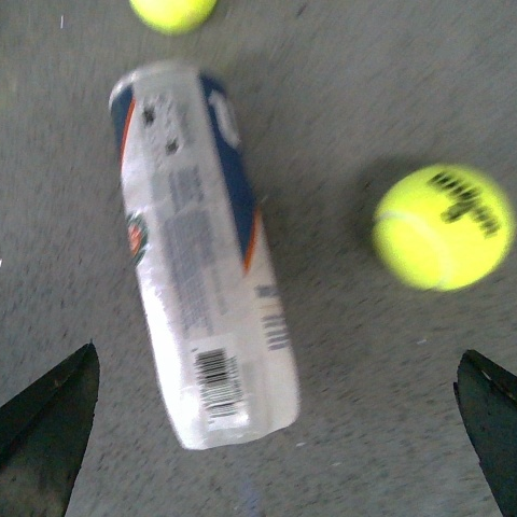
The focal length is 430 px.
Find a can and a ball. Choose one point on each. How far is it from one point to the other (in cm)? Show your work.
Can: at (225, 365), depth: about 20.3 cm
Ball: at (445, 225), depth: about 19.1 cm
Gap in the image plane: about 11.8 cm
Depth gap = 20.3 - 19.1 = 1.2 cm
Straight-line distance = sqrt(gap in the image plane^2 + depth gap^2) = sqrt(11.8^2 + 1.2^2) = 11.9 cm
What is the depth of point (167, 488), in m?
0.261
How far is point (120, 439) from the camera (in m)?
0.272
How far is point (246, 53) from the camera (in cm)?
30.1
